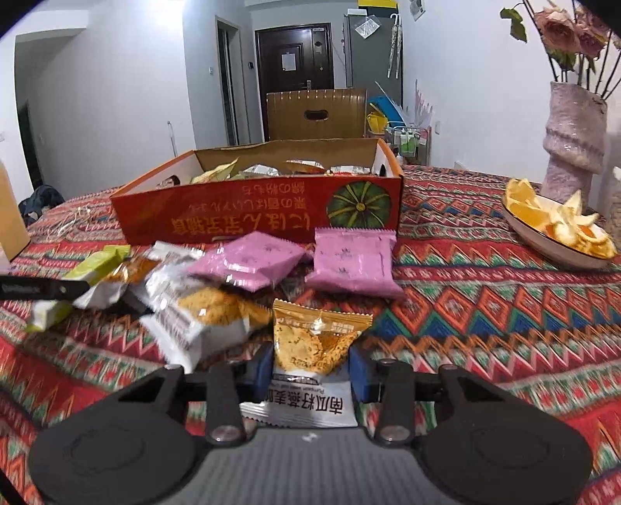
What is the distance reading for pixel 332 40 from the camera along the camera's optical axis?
316.6 centimetres

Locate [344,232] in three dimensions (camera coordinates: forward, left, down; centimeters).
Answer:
(25.2, -2.8, -4.2)

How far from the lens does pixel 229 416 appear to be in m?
0.06

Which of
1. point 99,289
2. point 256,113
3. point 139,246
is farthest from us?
point 256,113

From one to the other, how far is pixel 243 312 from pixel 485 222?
0.30 m

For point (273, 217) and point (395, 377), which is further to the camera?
point (273, 217)

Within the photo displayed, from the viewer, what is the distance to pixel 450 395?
0.07 meters

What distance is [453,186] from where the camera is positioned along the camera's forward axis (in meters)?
0.41

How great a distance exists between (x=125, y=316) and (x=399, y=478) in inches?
9.25

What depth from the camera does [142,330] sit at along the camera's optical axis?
0.19 metres

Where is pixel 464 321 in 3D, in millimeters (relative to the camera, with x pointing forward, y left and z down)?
(181, -106, 28)

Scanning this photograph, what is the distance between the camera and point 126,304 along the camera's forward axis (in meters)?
0.22

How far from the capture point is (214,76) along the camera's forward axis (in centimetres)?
244.7

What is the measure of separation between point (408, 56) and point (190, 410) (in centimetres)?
274.4

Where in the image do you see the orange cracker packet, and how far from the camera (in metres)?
(316,345), 0.131 metres

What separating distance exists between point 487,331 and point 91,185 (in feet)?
12.67

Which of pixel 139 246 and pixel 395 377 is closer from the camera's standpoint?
pixel 395 377

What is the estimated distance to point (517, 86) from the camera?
57.4 centimetres
